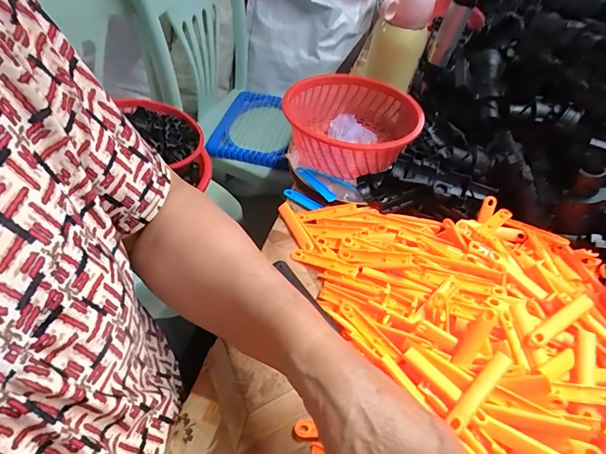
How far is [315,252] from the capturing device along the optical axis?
17.09 inches

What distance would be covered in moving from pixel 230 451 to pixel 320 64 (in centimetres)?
105.9

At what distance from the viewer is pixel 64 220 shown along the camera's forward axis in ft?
0.68

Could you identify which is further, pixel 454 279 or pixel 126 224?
pixel 454 279

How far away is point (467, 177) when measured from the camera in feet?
1.56

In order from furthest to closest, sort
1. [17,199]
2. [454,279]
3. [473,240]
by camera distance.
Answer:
[473,240], [454,279], [17,199]

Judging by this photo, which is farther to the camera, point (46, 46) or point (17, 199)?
point (46, 46)

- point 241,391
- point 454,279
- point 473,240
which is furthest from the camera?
point 473,240

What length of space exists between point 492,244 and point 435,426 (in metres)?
0.27

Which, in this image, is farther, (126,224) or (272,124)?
(272,124)

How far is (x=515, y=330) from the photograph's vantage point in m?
0.34

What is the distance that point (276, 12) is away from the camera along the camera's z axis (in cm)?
110.0

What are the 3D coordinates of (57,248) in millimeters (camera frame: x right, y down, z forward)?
(-125, 11, 197)

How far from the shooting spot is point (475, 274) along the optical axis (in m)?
0.39

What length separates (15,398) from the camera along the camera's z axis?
0.562 feet

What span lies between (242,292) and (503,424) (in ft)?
0.74

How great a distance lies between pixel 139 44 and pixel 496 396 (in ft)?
2.85

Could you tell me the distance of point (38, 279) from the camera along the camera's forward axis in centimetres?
18.8

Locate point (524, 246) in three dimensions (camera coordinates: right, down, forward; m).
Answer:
(0.245, 0.022, 0.428)

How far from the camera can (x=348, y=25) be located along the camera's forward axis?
108.0 centimetres

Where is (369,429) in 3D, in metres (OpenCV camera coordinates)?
(0.035, 0.106, 0.204)

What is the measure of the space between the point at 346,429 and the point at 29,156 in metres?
0.21

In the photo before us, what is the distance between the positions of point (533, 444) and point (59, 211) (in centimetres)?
35.6
